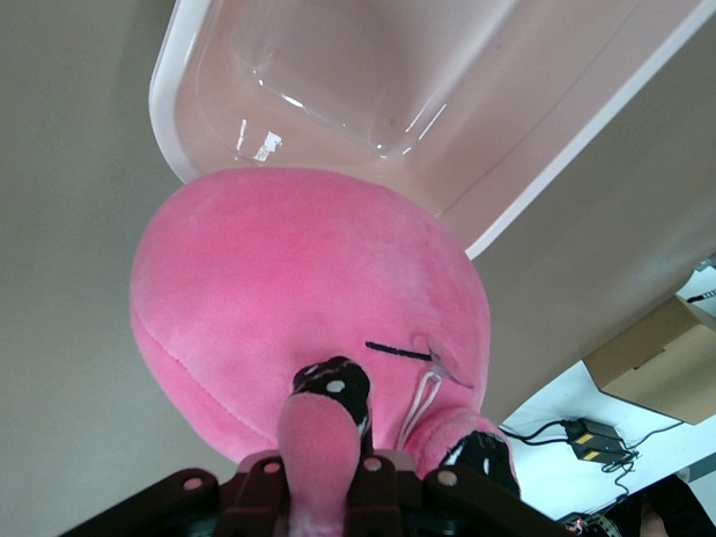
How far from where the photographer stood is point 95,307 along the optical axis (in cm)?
50.9

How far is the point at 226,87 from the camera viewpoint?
1.188 ft

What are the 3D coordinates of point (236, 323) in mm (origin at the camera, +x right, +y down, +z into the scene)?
(-46, 21, 169)

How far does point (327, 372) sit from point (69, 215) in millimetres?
405

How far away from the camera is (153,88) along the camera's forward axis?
228mm

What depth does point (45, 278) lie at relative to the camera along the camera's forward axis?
47.4 centimetres

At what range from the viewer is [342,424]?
0.380 ft

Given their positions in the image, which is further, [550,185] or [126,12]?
[550,185]

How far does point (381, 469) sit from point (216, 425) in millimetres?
79

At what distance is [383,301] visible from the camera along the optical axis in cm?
17.5

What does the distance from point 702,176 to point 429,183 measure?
0.32m

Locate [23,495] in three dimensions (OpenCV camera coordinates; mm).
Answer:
(-565, 385, 759)

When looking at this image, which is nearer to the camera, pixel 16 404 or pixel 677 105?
pixel 677 105

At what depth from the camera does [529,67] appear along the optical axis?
0.35 m

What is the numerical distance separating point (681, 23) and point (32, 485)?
1.00 metres

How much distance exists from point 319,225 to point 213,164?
0.12 metres

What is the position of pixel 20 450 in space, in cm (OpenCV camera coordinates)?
(-50.8, 27.4, 67.4)

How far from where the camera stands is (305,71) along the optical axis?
36.4 centimetres

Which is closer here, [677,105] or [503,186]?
[503,186]

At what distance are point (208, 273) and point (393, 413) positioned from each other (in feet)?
0.29

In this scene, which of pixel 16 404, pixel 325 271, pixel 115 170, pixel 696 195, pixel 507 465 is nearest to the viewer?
pixel 507 465

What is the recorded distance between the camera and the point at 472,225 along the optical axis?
0.34m

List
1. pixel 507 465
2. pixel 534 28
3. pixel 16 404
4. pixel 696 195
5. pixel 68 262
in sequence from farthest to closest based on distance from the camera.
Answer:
pixel 16 404, pixel 696 195, pixel 68 262, pixel 534 28, pixel 507 465
